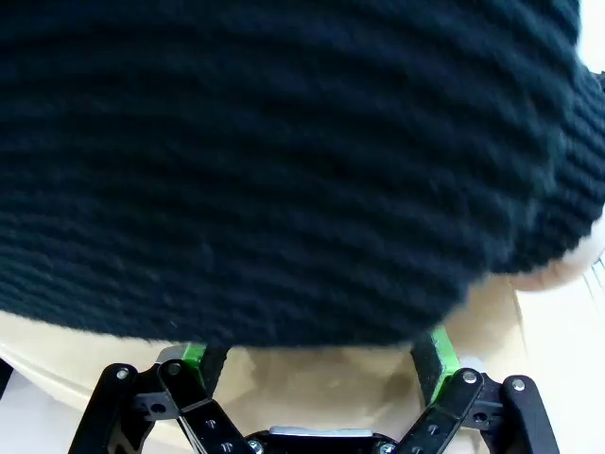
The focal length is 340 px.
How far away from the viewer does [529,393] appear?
9.2cm

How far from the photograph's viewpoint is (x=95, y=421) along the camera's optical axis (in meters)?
0.080

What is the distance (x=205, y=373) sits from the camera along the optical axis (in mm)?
112

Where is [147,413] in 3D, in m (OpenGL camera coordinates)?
(-0.057, -0.059, -0.101)

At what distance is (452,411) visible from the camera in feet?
0.287

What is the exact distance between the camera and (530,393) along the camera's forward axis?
0.092 meters

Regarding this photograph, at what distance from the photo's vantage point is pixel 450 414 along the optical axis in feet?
0.283

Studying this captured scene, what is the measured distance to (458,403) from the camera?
90 millimetres

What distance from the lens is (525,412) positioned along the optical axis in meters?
0.084

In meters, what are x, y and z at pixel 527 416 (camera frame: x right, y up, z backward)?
(0.068, -0.054, -0.083)
